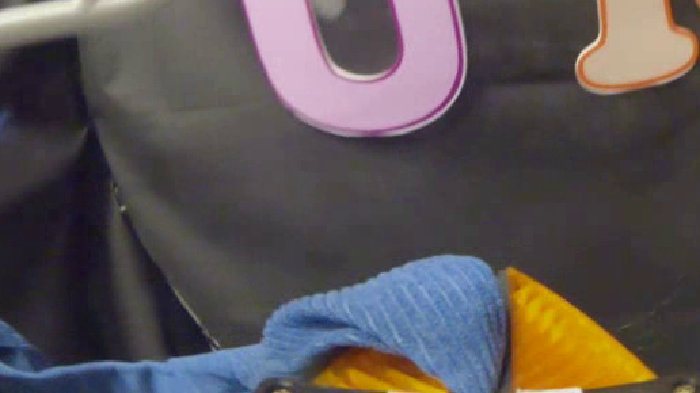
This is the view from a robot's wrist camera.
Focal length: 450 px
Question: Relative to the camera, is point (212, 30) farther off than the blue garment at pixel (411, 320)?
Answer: Yes

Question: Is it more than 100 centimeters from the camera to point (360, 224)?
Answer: No

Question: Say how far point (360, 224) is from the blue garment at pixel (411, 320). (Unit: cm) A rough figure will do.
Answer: ~39 centimeters

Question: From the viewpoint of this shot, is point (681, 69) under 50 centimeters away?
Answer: Yes

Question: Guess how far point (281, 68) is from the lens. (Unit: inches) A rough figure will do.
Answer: ~18 inches

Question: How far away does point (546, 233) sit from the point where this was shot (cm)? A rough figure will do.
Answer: ~43 centimeters

